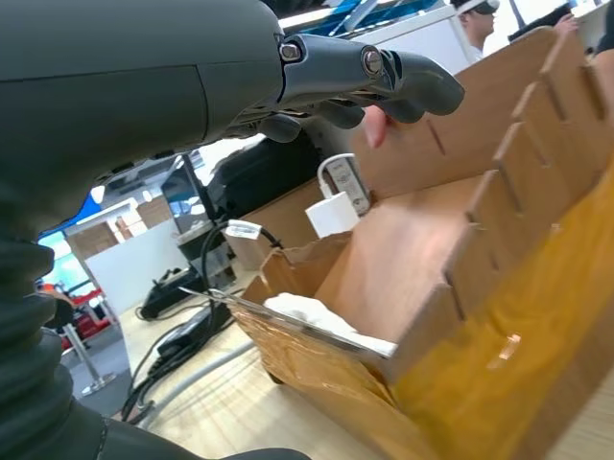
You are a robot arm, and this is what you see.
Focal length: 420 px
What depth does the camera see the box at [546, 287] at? roughly 6.3 inches
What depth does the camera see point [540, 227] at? roughly 6.3 inches
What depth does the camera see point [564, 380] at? roughly 6.4 inches
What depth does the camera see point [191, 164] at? roughly 48.8 inches
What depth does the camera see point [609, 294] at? roughly 6.9 inches
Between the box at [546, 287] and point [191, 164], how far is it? roughly 46.5 inches
